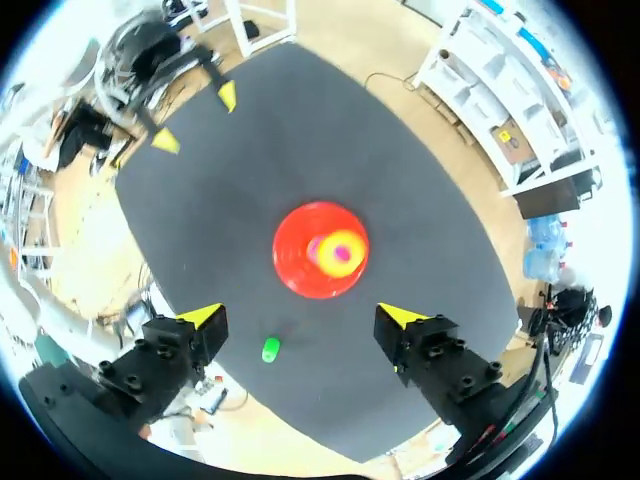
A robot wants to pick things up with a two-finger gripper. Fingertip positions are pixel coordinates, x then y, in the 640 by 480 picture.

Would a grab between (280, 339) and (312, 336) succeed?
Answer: No

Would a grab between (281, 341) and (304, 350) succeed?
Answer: No

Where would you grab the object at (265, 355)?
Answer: [[259, 343], [282, 352]]

